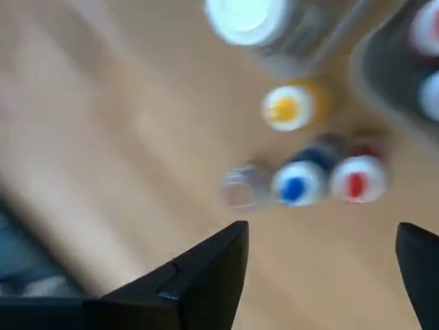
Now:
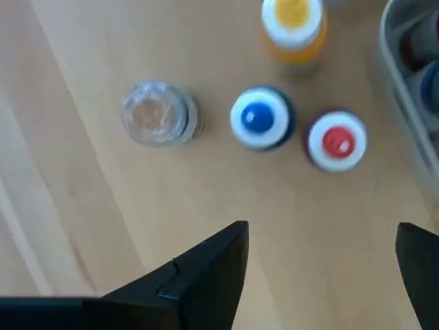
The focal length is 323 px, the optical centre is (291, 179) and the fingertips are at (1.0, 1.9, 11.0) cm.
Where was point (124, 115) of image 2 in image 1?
[222, 199]
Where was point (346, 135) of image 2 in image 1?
[358, 179]
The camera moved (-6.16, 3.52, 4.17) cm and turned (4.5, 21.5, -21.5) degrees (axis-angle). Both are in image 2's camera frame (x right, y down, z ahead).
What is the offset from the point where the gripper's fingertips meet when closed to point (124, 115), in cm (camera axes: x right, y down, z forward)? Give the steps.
Same point in image 1: (222, 199)
Lens distortion: small
Corrected for the turn = (222, 199) rotated by (-4.5, -21.5, 21.5) degrees = (71, 173)
Shift in y = 173 − 115 = 58 px
Pixels from centre = 173 − 179 = -6 px
Depth = (focal length × move down − pixels from centre × move ahead) ÷ shift = (323 × 3.52 − (-6) × 4.17) ÷ 58 = (1136.96 − (-25.02)) ÷ 58 = 1161.98 ÷ 58 = 20.0 cm
Right of the camera = (x − centre x) × depth ÷ focal length = (124 − 291) × 20.0 ÷ 323 = -10.3 cm
Down from the camera = (y − centre y) × depth ÷ focal length = (115 − 179) × 20.0 ÷ 323 = -4.0 cm
Offset = (right, down, depth) − fingertips = (-10.3, -4.0, 20.0) − (1.0, 1.9, 11.0) = (-11.3, -5.9, 9.0) cm
Would the fingertips close on that exact spot? no
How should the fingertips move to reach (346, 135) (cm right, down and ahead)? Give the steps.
Same point in image 1: (358, 179)
Lens distortion: small
Corrected for the turn = (358, 179) rotated by (-4.5, -21.5, 21.5) degrees = (229, 206)
Shift in x = 229 − 346 = -117 px
Pixels from centre = 229 − 291 = -62 px
Depth = (focal length × move right − pixels from centre × move ahead) ÷ shift = (323 × (-6.16) − (-62) × 4.17) ÷ (-117) = (-1989.68 − (-258.54)) ÷ (-117) = -1731.14 ÷ (-117) = 14.8 cm
Right of the camera = (x − centre x) × depth ÷ focal length = (346 − 291) × 14.8 ÷ 323 = 2.5 cm
Down from the camera = (y − centre y) × depth ÷ focal length = (135 − 179) × 14.8 ÷ 323 = -2.0 cm
Offset = (right, down, depth) − fingertips = (2.5, -2.0, 14.8) − (1.0, 1.9, 11.0) = (1.5, -3.9, 3.8) cm
Would the fingertips close on that exact spot? no
